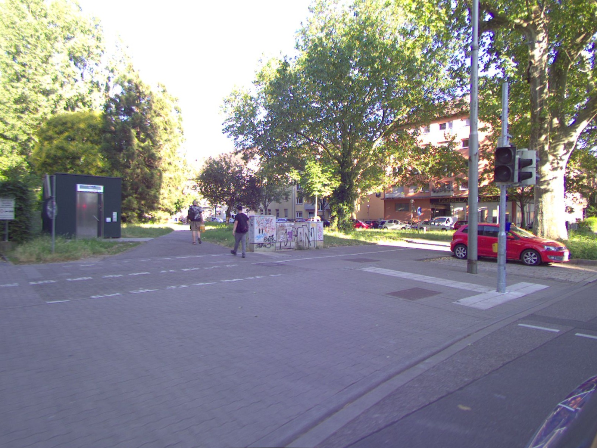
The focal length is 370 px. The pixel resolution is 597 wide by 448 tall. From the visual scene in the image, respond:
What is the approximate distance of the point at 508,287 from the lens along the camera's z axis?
8751 millimetres

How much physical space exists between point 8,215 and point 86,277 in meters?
6.75

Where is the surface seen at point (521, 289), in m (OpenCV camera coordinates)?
(4.97, 1.41, 8.69)

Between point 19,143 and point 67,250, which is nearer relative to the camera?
point 67,250

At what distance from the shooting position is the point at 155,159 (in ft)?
112

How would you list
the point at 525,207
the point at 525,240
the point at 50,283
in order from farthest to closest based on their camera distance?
1. the point at 525,207
2. the point at 525,240
3. the point at 50,283

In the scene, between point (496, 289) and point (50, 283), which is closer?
point (50, 283)

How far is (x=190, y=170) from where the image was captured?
1888 inches

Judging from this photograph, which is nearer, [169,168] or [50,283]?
[50,283]

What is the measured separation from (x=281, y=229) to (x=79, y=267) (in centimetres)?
821

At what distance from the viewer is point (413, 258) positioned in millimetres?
13481

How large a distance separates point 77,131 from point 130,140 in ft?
16.7

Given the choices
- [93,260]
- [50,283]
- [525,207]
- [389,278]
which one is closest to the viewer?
[50,283]

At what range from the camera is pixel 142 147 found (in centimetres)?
3294

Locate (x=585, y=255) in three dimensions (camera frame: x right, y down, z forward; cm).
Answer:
(1082, 116, 1482)

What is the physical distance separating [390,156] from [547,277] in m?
33.0

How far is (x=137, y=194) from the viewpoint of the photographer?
33325 millimetres

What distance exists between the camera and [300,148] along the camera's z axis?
48.8m

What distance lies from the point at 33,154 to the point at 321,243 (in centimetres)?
3072

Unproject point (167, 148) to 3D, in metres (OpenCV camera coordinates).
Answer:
(-12.91, -7.17, 35.48)

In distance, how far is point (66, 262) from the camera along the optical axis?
10.1 m

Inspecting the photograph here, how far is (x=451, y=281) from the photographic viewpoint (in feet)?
30.4

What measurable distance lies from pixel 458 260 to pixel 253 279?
896 centimetres
